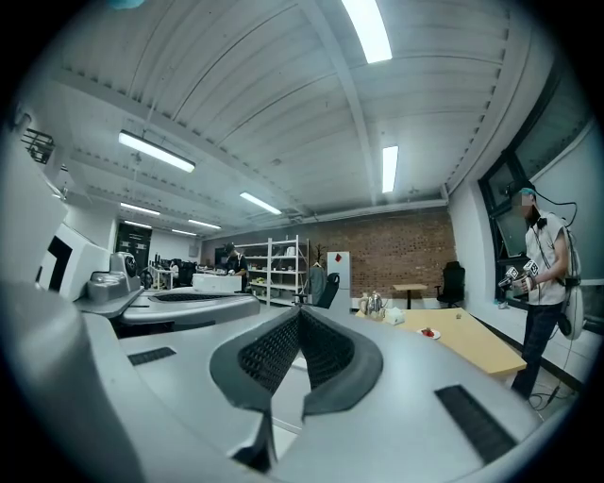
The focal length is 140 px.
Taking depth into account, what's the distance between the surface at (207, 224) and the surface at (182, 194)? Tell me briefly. roughly 190 centimeters
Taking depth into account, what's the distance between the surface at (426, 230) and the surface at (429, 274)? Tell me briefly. roughly 103 centimeters
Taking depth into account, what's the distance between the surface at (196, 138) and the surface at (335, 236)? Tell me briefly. roughly 365 centimeters
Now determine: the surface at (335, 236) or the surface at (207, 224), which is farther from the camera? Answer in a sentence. That would be the surface at (207, 224).
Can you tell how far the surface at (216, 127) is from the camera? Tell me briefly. Estimated at 141 centimeters.
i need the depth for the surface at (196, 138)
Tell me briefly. Approximately 145 centimeters.
